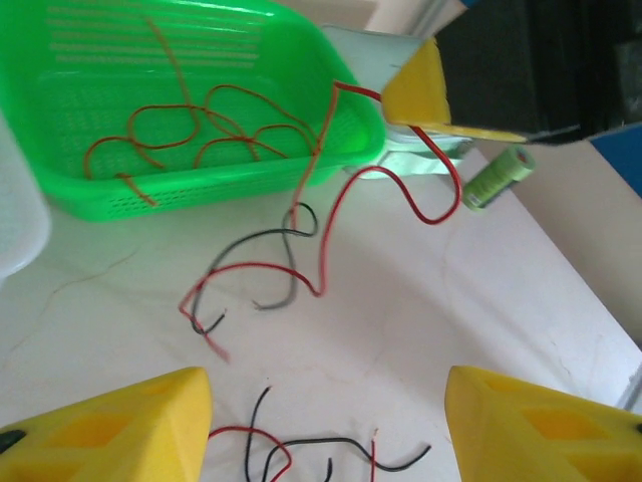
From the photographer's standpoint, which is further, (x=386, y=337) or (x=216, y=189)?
(x=386, y=337)

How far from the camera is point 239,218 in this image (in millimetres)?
432

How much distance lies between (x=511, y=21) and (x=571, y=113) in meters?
0.039

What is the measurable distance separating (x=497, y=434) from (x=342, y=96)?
1.575 feet

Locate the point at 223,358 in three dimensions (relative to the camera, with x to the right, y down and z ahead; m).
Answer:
(-0.087, 0.104, 0.347)

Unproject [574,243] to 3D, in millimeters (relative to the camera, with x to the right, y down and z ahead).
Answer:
(460, 6, 712)

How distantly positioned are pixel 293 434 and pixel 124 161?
12.27 inches

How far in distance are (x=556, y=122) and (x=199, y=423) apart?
0.484 feet

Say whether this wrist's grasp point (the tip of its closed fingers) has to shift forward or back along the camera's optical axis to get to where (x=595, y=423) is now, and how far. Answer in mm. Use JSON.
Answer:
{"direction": "back", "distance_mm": 28}

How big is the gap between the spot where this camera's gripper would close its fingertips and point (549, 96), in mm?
124

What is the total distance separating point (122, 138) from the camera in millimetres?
410

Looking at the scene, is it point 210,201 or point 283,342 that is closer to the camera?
point 283,342

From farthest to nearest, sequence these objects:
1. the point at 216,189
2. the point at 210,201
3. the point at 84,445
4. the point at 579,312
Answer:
the point at 579,312 > the point at 210,201 > the point at 216,189 > the point at 84,445

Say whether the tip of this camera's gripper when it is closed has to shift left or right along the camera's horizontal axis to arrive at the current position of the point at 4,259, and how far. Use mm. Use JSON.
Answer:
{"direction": "left", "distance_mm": 183}

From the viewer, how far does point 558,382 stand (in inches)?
20.08

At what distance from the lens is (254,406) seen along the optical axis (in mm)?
338

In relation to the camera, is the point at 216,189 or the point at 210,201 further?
the point at 210,201

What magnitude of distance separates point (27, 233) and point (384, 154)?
0.397 metres

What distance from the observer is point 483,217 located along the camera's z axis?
62.9 centimetres

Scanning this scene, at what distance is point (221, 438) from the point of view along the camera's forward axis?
0.315m

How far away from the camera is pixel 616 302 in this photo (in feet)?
2.249

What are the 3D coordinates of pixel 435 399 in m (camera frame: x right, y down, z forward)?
(0.122, 0.169, 0.419)

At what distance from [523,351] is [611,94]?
470 mm

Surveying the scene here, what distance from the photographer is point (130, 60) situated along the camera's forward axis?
45.3cm

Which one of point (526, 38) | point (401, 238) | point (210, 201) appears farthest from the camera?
point (401, 238)

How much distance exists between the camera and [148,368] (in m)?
0.319

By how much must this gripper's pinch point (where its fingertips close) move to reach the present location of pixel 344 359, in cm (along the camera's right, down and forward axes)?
(2.2, 8.5, 30.3)
